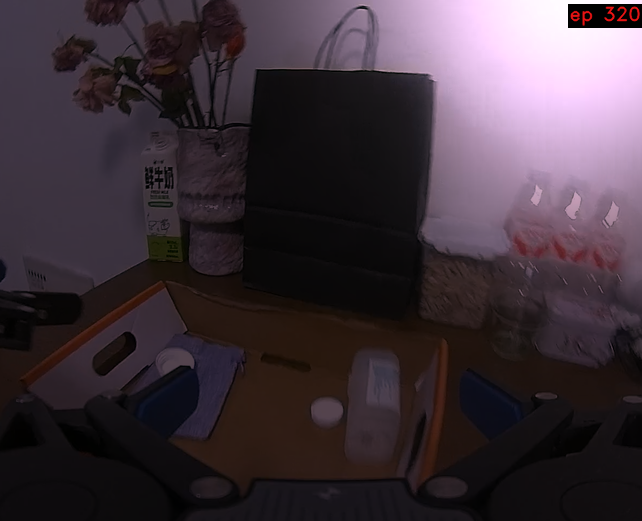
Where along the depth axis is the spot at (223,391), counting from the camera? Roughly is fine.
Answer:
38 cm
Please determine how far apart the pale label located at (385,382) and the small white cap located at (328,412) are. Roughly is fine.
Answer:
7 cm
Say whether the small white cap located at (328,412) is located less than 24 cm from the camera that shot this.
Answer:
no
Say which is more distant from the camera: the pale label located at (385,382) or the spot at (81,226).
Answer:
the spot at (81,226)
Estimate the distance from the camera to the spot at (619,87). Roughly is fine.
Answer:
42 cm
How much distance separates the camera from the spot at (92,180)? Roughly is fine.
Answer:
86 cm
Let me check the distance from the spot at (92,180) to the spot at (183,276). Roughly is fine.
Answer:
45 cm
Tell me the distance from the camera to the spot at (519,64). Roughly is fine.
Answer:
48 cm
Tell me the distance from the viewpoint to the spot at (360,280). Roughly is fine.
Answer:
55 cm
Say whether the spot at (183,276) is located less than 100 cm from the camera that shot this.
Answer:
yes
